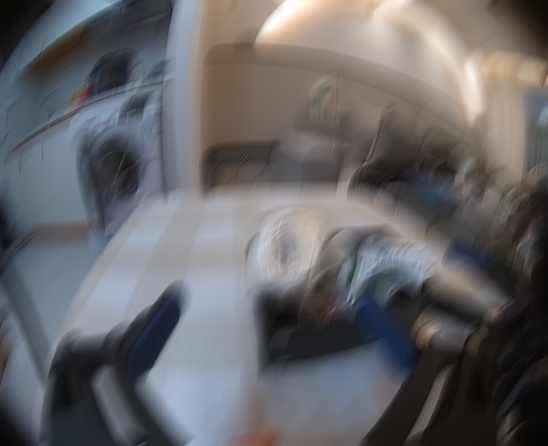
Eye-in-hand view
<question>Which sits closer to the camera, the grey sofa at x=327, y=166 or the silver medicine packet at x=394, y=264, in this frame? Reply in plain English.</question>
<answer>Of the two, the grey sofa at x=327, y=166 and the silver medicine packet at x=394, y=264, the one nearest the camera is the silver medicine packet.</answer>
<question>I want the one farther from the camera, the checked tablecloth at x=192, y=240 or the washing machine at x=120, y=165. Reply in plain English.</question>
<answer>Of the checked tablecloth at x=192, y=240 and the washing machine at x=120, y=165, the camera is farther from the washing machine.</answer>
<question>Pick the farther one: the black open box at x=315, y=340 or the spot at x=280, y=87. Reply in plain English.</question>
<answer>Between the black open box at x=315, y=340 and the spot at x=280, y=87, the one lying at greater depth is the spot at x=280, y=87.</answer>
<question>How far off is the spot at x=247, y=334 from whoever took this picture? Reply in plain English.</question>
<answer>Looking through the camera, the spot at x=247, y=334 is about 20.2 cm away.</answer>
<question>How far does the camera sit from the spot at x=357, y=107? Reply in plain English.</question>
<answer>The range from the camera to the spot at x=357, y=107 is 142.4 cm.</answer>
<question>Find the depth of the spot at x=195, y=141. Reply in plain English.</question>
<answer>The z-distance from the camera to the spot at x=195, y=141 is 105.0 cm.</answer>
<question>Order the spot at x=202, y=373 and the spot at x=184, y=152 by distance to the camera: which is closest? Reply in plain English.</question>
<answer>The nearer to the camera, of the spot at x=202, y=373 and the spot at x=184, y=152, is the spot at x=202, y=373.</answer>
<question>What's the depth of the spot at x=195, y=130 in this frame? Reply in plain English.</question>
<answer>The camera's distance to the spot at x=195, y=130 comes out to 104.5 cm.</answer>
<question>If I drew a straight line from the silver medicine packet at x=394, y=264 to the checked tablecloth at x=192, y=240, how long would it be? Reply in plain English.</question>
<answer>The Euclidean distance from the silver medicine packet at x=394, y=264 to the checked tablecloth at x=192, y=240 measures 31.9 cm.</answer>
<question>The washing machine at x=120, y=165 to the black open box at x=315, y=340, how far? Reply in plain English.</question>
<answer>The actual distance between the washing machine at x=120, y=165 and the black open box at x=315, y=340 is close to 118.6 cm.</answer>
